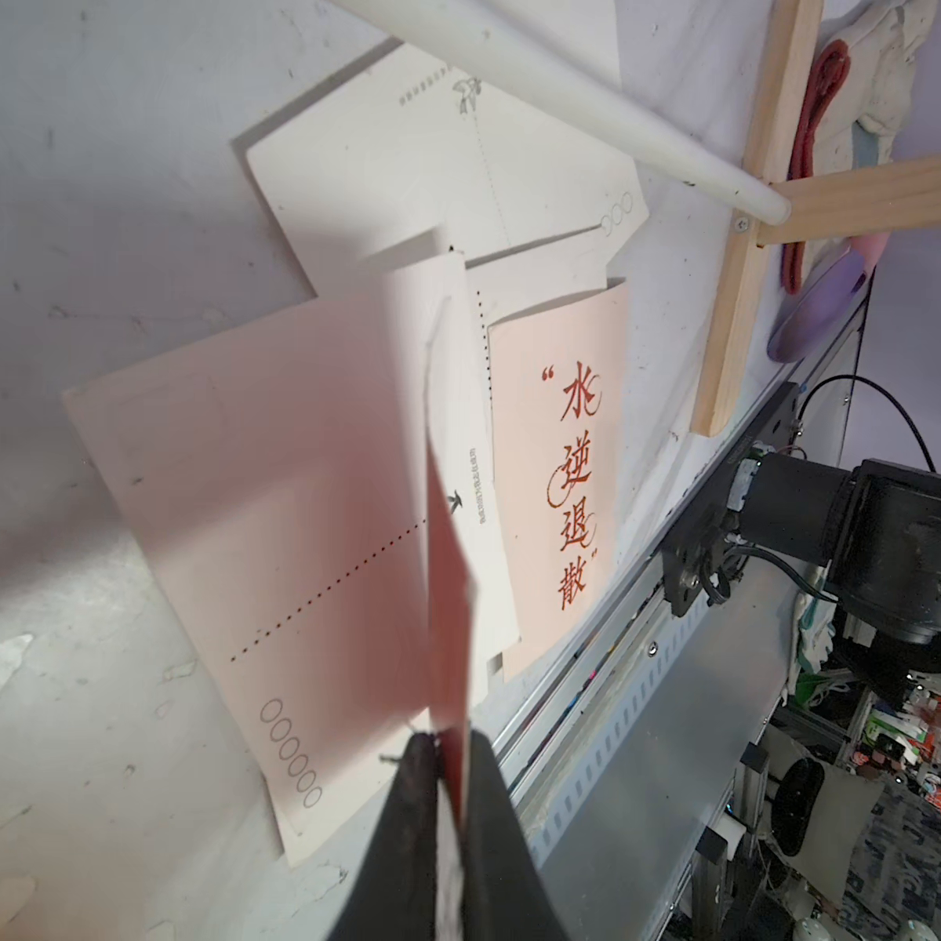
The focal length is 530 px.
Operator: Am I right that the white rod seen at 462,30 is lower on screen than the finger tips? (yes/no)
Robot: No
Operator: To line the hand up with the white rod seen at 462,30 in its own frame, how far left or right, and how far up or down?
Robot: 0.1 cm to the right, 11.5 cm up
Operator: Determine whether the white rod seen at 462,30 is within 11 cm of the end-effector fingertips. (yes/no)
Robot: No
